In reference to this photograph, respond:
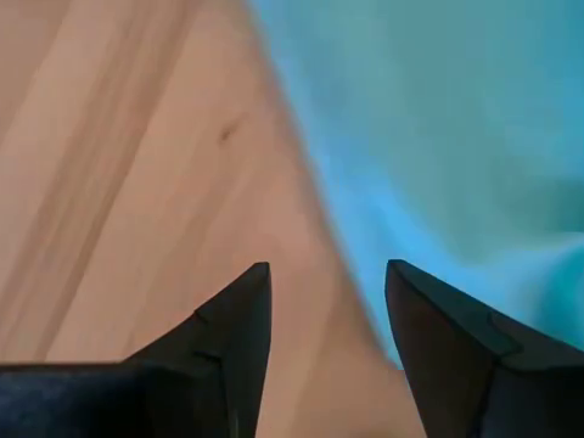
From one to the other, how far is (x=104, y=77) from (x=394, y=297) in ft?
0.450

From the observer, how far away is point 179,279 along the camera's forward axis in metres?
0.151

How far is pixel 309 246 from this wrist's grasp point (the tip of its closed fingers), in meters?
0.051

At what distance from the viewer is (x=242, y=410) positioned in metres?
0.073

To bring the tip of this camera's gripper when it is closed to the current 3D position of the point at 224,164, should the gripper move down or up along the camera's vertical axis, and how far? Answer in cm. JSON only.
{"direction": "up", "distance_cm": 4.0}

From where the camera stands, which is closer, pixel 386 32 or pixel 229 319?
pixel 229 319

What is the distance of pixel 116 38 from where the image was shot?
0.515 feet

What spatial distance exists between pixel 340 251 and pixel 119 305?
0.087 metres

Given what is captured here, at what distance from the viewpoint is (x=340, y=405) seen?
0.507ft

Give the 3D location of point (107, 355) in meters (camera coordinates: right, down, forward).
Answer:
(-0.068, 0.050, 0.144)

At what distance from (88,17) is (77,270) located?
100mm

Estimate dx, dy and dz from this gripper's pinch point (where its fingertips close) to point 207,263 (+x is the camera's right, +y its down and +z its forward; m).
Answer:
(-0.043, -0.001, 0.044)

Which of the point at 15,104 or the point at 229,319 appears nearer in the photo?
the point at 229,319

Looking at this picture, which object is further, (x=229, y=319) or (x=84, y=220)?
(x=84, y=220)

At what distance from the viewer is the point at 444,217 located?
168 millimetres

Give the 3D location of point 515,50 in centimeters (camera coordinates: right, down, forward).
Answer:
(10.2, -7.7, 18.0)

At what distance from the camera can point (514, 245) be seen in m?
0.169

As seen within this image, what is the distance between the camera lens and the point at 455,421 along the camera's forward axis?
0.232ft

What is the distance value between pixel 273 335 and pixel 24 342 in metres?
0.090

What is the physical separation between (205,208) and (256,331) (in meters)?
0.082

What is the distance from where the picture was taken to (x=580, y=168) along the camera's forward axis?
176 millimetres

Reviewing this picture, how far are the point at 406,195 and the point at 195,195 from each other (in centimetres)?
8.7

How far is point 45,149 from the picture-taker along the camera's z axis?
149mm

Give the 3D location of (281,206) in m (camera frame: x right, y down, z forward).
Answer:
(-0.004, -0.005, 0.160)

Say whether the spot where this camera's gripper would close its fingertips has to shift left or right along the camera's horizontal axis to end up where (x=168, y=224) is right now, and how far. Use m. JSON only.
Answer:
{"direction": "left", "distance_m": 0.058}
